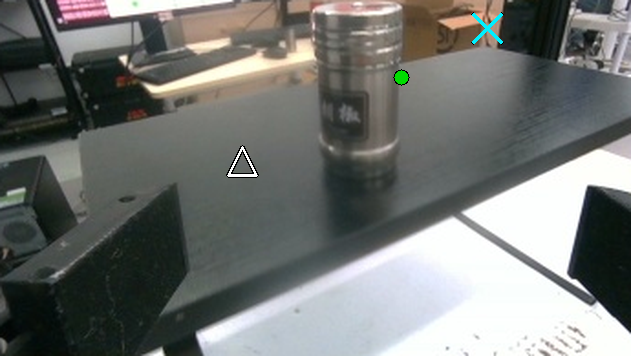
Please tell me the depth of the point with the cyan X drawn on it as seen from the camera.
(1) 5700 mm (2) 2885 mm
(2) 2885 mm
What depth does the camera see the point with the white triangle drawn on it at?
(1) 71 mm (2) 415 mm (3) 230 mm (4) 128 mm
(3) 230 mm
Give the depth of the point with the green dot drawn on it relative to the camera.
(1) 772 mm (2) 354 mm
(2) 354 mm
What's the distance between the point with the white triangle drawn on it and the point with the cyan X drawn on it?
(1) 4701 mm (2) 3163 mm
(2) 3163 mm
